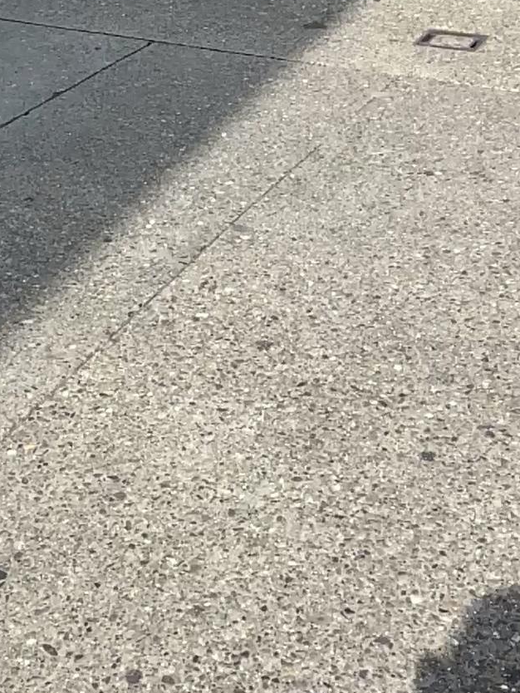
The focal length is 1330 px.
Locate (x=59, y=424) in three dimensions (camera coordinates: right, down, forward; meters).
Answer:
(-0.42, 0.16, 2.73)

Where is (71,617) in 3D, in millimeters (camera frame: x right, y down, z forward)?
(-316, 455, 2213)

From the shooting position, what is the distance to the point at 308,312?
3.19 m

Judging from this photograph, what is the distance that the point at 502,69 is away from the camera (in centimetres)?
489

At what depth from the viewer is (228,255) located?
3.45 meters

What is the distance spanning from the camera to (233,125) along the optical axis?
170 inches

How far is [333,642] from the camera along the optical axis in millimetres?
2179

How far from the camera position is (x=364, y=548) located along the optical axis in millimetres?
2396

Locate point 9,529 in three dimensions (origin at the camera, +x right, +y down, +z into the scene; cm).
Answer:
(-46, 34, 241)

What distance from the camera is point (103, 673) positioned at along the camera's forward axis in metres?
2.10

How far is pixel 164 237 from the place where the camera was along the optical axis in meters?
3.55

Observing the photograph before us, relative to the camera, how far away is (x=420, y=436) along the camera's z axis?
2.72 meters
